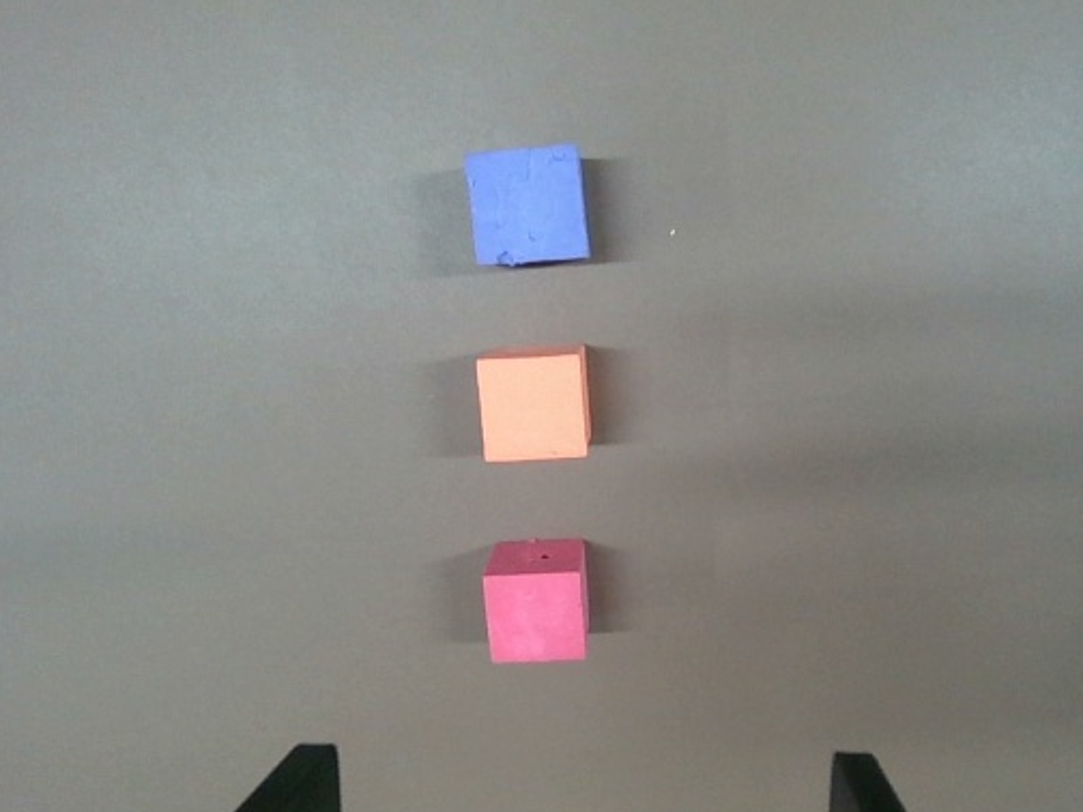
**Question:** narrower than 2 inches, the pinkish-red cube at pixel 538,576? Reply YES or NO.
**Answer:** NO

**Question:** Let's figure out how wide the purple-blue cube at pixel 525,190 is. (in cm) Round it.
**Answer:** About 6 centimetres

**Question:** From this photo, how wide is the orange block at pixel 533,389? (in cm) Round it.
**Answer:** About 6 centimetres

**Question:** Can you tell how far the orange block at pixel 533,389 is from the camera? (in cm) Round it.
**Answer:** About 47 centimetres

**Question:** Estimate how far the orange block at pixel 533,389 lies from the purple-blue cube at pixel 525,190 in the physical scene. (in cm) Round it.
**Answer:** About 11 centimetres

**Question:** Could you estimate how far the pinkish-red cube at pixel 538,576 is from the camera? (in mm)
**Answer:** About 509 millimetres

